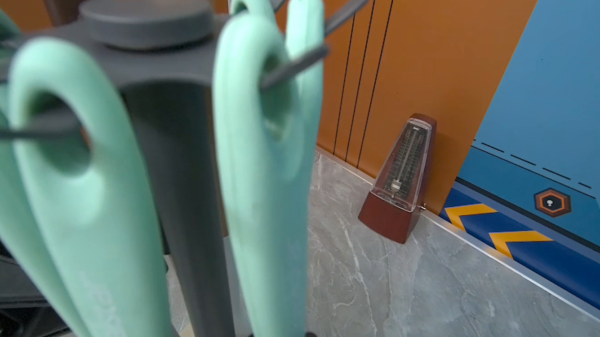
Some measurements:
[request] What does the metronome measure lengthwise, in centimeters? Digits only.
[reply] 20.2
